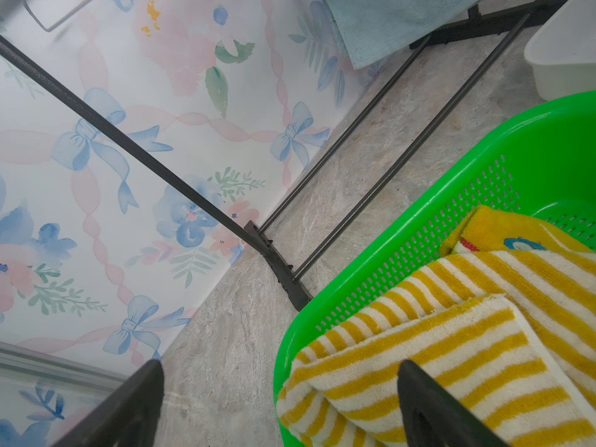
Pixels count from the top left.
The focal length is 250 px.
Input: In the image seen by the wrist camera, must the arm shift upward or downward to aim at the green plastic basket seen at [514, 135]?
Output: The gripper should go up.
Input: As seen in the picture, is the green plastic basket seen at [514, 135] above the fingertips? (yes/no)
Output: Yes.
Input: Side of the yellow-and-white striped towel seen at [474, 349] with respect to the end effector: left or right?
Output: right
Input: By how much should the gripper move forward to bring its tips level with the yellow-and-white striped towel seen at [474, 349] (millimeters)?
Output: About 50 mm along the axis.
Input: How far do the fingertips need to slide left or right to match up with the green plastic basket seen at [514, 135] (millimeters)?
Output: Probably 211 mm right.
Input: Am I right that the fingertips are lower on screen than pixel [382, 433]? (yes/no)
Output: No.
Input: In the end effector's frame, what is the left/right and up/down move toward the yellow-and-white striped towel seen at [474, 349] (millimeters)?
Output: Move 124 mm right and 52 mm down.
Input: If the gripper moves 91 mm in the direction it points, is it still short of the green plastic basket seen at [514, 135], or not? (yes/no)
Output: yes
